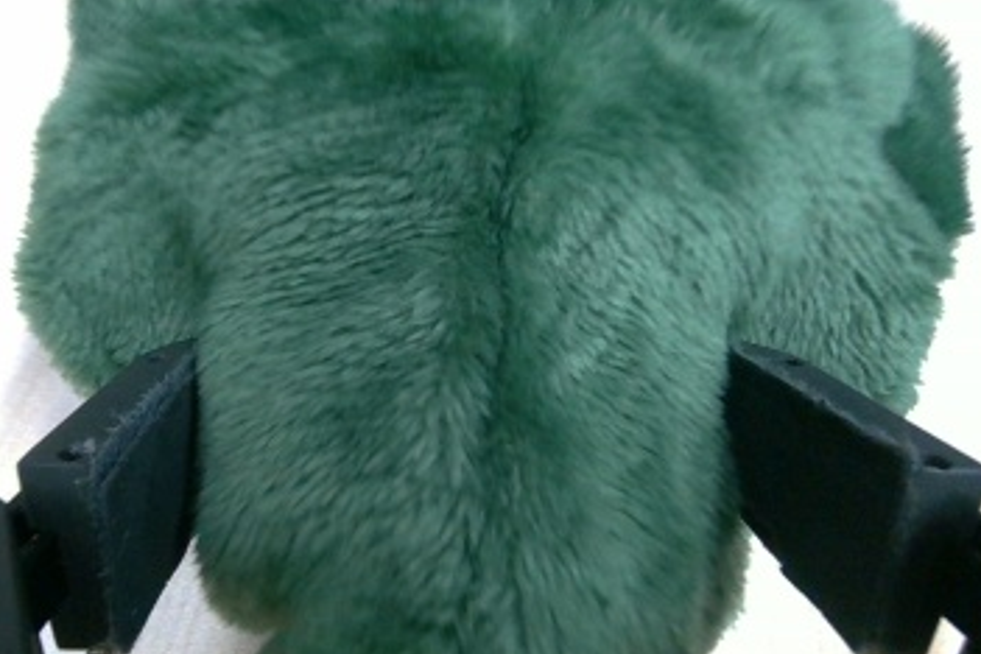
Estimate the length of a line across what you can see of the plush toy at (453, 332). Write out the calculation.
Physical span ≈ 13.7 cm
Endpoints: (34, 332), (932, 332)
Span in the image = 932 − 34 = 898 px
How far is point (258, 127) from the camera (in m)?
0.086
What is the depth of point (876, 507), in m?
0.068
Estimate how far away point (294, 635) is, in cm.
7.3
